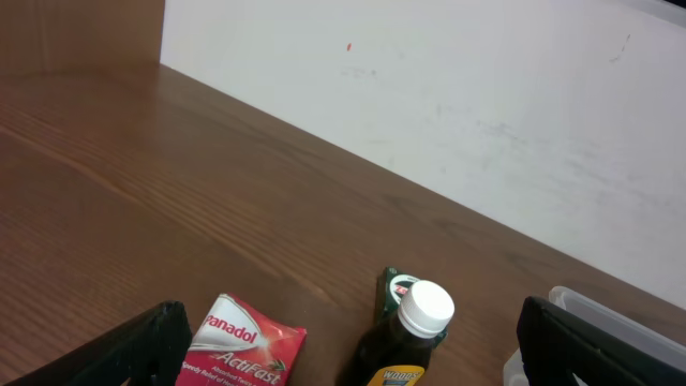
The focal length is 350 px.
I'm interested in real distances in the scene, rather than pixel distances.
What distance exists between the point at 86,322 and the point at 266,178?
10.46 inches

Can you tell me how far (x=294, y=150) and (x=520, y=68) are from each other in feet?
1.182

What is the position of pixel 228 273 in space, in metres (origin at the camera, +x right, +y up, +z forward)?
(-0.106, -0.072, 0.314)

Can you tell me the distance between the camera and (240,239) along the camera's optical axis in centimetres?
35.6

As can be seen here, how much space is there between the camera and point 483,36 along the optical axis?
1.641 feet

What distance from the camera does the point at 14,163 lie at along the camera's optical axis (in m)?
0.333

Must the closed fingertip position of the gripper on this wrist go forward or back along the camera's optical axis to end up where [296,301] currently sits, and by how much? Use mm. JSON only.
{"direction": "forward", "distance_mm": 219}

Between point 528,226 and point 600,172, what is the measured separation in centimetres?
13.5

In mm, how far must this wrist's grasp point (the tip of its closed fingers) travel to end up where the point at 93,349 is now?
56

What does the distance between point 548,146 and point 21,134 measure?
68.1 centimetres

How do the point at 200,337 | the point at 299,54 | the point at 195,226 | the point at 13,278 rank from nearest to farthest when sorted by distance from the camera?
the point at 200,337 < the point at 13,278 < the point at 195,226 < the point at 299,54

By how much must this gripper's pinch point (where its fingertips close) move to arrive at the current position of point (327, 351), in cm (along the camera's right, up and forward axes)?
(-1.4, -9.5, 18.8)

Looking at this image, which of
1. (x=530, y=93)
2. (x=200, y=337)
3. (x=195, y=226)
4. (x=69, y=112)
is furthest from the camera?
(x=530, y=93)

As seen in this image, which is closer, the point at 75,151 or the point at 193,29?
the point at 75,151

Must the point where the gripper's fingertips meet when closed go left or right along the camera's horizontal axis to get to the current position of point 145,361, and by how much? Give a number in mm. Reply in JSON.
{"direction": "left", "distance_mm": 44}

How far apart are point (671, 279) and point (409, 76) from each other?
0.539m

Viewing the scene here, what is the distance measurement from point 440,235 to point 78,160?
0.451m

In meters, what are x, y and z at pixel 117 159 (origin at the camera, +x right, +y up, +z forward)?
(-0.260, 0.040, 0.393)

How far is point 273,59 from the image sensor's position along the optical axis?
1.984 feet

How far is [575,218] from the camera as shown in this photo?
56.5 centimetres

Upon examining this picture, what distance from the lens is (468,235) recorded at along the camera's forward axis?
1.738ft

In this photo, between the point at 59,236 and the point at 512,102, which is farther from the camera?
the point at 512,102

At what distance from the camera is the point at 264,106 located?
646 millimetres

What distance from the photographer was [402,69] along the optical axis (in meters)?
0.550

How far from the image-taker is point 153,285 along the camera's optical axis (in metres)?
0.277

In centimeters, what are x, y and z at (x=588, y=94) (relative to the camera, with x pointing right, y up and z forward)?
(34.7, 14.1, 49.1)
